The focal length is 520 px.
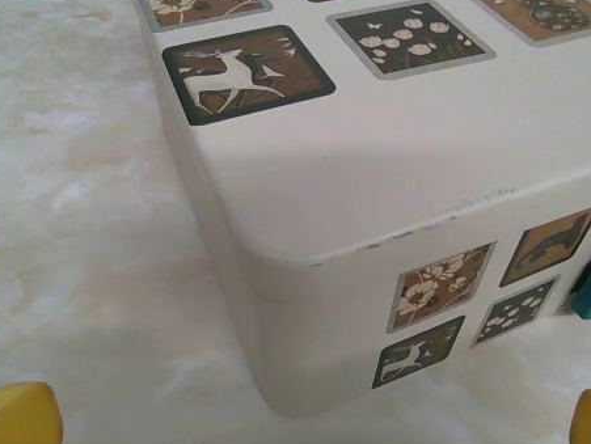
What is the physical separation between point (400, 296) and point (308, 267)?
0.035 m

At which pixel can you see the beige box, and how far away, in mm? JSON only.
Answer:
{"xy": [425, 157], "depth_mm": 118}

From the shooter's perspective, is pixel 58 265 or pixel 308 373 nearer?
pixel 308 373

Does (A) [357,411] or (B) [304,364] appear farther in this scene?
(A) [357,411]

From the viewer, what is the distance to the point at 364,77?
138 mm

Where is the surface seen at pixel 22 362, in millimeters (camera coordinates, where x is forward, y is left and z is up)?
(175, 92, -47)

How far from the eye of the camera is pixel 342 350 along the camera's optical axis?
0.446ft

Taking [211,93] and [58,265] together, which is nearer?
[211,93]

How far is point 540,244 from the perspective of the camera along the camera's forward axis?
5.41 inches

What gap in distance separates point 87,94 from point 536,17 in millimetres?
226

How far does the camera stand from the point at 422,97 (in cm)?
13.2

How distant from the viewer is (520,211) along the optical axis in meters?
0.118

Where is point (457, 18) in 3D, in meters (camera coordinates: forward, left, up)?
(0.159, -0.051, 0.063)

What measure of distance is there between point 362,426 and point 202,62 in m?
0.118

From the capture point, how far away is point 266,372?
0.145 metres

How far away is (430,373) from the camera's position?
170mm

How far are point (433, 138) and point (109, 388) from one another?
5.05 inches

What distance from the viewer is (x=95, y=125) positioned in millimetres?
265
